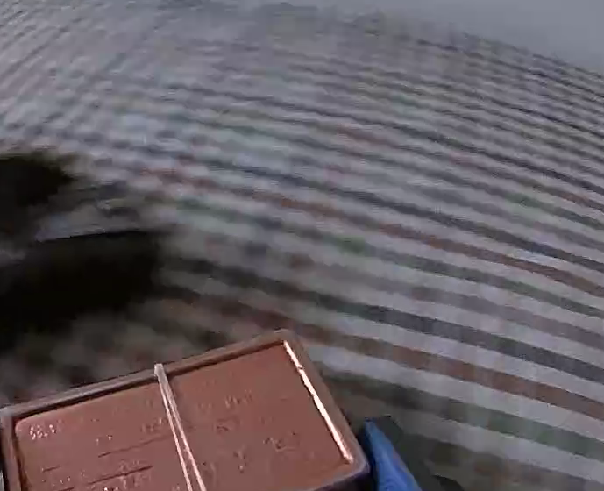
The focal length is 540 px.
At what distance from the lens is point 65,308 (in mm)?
140

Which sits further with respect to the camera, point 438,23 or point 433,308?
point 438,23

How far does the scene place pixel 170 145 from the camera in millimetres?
194

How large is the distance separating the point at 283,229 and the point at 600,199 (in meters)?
0.132

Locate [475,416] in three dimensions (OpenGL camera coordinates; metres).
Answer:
(0.046, -0.042, -0.129)

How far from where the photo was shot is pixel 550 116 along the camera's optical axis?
233mm

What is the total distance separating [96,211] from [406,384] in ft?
0.300

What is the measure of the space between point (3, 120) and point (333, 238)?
5.93 inches

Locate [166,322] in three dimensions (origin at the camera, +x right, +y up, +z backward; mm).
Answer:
(-36, -21, -140)

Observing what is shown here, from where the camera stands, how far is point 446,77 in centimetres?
24.5

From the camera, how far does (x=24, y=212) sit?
12.7 cm

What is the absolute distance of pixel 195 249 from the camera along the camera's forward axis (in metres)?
0.159

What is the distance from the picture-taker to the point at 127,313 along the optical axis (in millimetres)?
141

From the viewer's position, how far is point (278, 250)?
6.34 inches

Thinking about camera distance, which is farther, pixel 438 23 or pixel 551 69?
pixel 438 23

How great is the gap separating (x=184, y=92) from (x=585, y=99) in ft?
0.673

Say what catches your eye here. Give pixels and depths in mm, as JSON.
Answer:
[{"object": "copper case", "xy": [168, 457], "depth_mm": 95}]

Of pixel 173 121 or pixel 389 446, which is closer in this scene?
pixel 389 446
